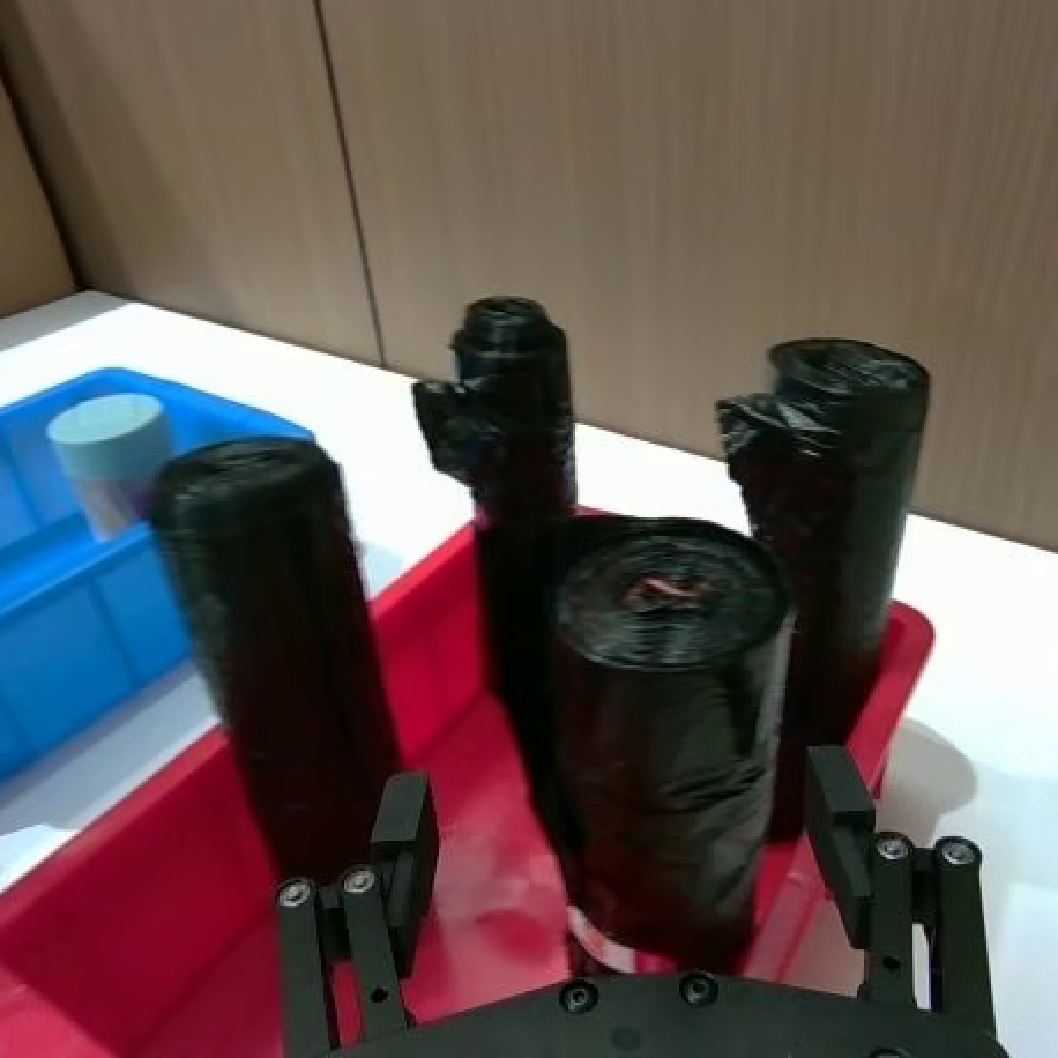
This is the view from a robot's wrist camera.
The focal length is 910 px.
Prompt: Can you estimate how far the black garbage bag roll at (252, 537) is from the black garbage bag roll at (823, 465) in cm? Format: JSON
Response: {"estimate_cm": 14.4}

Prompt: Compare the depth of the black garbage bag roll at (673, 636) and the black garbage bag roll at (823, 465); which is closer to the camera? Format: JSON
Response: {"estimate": "black garbage bag roll at (673, 636)"}

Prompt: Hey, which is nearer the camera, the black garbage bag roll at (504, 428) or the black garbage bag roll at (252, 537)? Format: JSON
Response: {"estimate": "black garbage bag roll at (252, 537)"}

